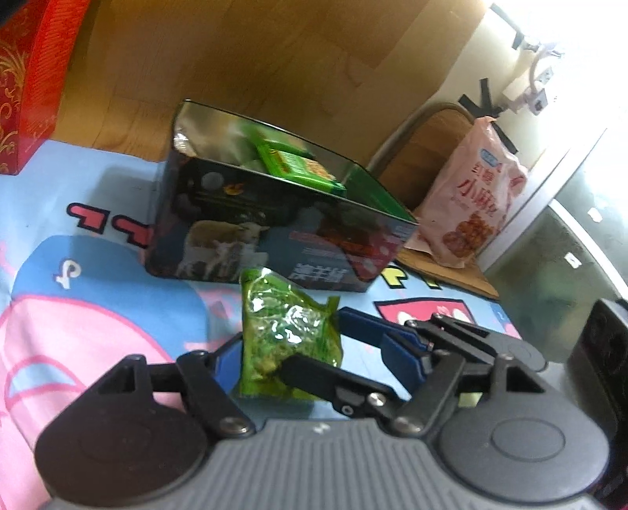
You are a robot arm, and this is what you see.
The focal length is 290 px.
What is the direct line distance between pixel x=356, y=136 and pixel x=111, y=85?
Options: 307 mm | 148 mm
Answer: 307 mm
I want the one farther from the camera, pixel x=273, y=459 or pixel x=145, y=221.
Options: pixel x=273, y=459 | pixel x=145, y=221
Answer: pixel x=145, y=221
distance from camera to pixel x=109, y=352?
Options: 48 mm | 73 mm | 32 mm | 111 mm
Answer: 111 mm
Roughly how far is pixel x=109, y=352 from pixel x=127, y=483 in the actual scene?
Options: 905 mm | 211 mm | 102 mm | 437 mm
Answer: 102 mm
Which one is deeper in the image, pixel x=127, y=483 or pixel x=373, y=109?
Options: pixel x=127, y=483 | pixel x=373, y=109
Answer: pixel x=373, y=109
